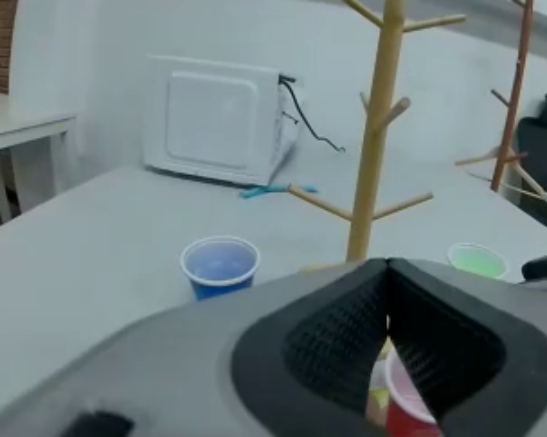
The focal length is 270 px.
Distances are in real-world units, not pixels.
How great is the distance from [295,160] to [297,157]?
3.8cm

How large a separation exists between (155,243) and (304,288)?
0.378m

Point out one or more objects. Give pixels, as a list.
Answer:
- red cup (405, 409)

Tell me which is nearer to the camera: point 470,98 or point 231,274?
point 231,274

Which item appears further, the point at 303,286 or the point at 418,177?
the point at 418,177

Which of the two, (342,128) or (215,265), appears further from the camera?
(342,128)

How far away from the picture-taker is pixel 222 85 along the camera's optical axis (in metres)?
0.511

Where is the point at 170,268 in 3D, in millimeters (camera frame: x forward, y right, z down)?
(384, -134, 67)

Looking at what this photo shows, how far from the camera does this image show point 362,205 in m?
0.252

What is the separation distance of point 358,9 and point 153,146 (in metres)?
0.552

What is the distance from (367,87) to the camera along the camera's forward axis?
95.2 cm

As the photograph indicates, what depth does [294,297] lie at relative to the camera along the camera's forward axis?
0.090m

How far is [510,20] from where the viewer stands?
2.132ft

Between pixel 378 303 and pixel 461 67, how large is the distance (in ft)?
3.939

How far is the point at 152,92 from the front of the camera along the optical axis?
0.558 m

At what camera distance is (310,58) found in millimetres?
954

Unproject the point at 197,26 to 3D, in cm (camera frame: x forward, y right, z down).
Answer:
(100.1, -38.1, -75.5)

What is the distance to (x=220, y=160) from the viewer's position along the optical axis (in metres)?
0.589
